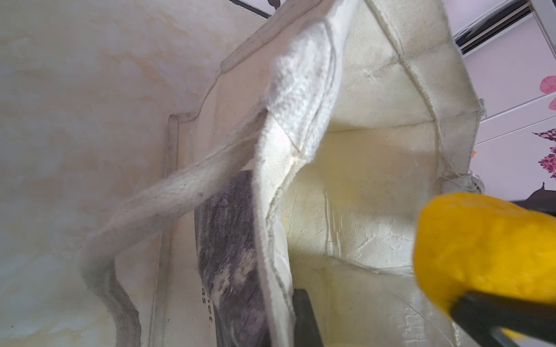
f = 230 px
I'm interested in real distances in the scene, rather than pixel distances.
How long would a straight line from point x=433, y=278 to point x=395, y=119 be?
14.7 cm
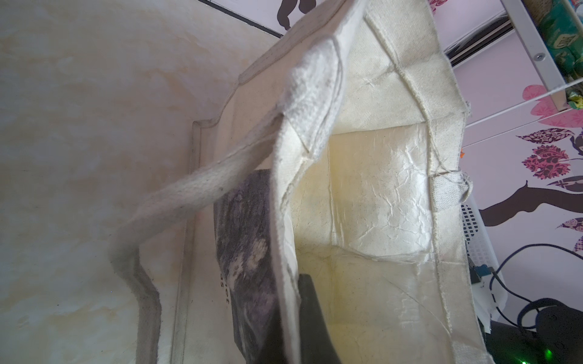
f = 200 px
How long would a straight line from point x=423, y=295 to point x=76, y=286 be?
37.8 cm
